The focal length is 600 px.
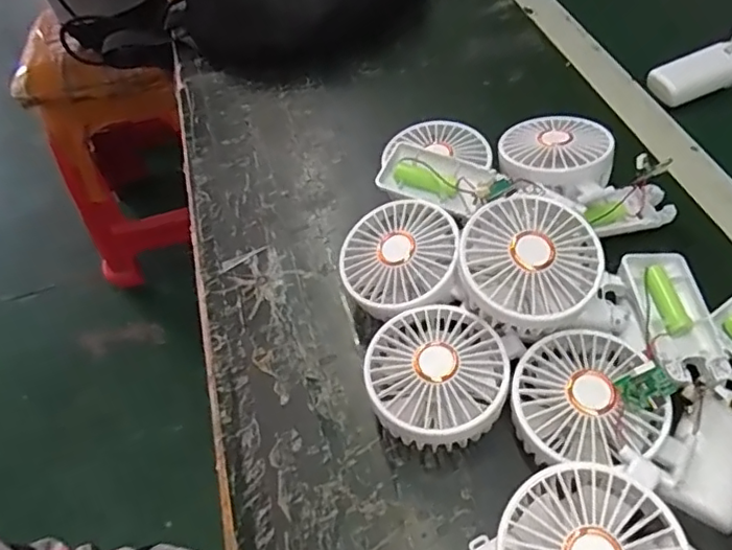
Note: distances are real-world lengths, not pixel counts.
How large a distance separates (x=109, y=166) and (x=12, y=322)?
51.0 cm

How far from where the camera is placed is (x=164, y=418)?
1.256 metres

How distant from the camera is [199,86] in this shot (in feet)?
2.193

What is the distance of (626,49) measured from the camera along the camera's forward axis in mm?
892

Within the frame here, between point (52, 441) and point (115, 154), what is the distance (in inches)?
32.82

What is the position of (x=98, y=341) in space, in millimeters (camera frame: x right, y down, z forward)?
(-634, 153, 1502)

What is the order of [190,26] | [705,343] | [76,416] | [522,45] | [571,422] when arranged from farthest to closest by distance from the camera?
[76,416]
[190,26]
[522,45]
[705,343]
[571,422]

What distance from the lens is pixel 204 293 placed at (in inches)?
19.12

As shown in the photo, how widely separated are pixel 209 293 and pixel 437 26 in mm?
411

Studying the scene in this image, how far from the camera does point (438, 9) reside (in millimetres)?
699

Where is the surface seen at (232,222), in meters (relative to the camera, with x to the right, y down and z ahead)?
(-0.114, -0.047, 0.529)

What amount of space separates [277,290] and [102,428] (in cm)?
96.8

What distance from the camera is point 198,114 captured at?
0.637m

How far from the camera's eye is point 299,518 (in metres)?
0.370

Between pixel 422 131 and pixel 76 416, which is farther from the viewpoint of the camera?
pixel 76 416

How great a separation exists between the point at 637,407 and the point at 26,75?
1205 millimetres

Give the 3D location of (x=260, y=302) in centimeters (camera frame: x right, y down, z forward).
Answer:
(-7.9, 2.0, 47.1)

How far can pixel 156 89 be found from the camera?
3.823 ft

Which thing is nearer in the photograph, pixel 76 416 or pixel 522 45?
pixel 522 45

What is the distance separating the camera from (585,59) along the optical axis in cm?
60.5

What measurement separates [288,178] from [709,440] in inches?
15.11

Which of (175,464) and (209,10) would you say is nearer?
(209,10)

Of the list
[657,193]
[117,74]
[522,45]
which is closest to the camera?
[657,193]
